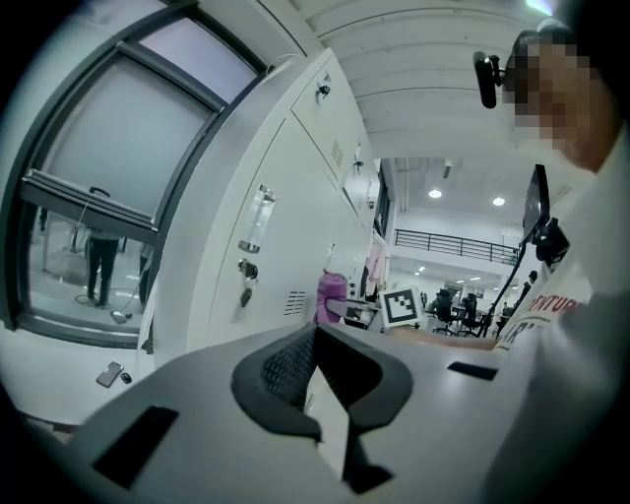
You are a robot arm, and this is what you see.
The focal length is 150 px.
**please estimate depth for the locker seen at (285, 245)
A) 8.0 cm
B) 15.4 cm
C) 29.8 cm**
C)

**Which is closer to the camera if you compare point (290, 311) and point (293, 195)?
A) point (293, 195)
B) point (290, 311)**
A)

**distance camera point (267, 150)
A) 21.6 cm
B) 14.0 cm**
A)

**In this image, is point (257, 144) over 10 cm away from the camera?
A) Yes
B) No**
A)

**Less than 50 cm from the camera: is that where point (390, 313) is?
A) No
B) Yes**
B)

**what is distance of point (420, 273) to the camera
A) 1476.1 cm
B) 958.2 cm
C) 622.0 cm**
C)

